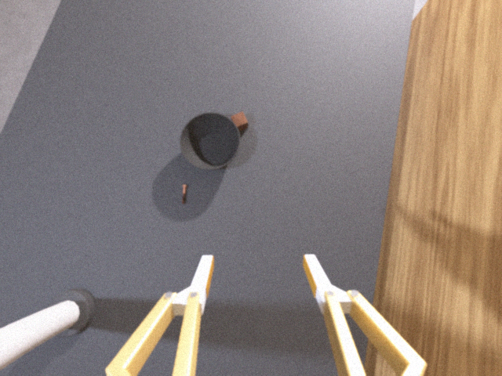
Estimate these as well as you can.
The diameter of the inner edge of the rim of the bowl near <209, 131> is 126 millimeters.
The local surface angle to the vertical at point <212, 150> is 90 deg.
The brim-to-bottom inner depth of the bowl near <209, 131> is 53 millimeters.
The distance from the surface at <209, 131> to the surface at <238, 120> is 76 millimeters.
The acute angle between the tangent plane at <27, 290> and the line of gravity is 90 deg.
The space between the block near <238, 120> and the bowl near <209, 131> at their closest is 9 millimeters.
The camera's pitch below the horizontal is 80 deg.
